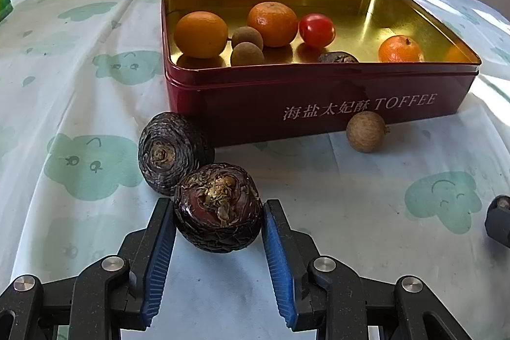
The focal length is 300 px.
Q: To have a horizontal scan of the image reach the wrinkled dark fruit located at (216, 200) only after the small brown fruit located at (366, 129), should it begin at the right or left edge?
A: right
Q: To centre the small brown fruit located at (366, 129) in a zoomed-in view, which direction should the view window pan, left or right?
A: right
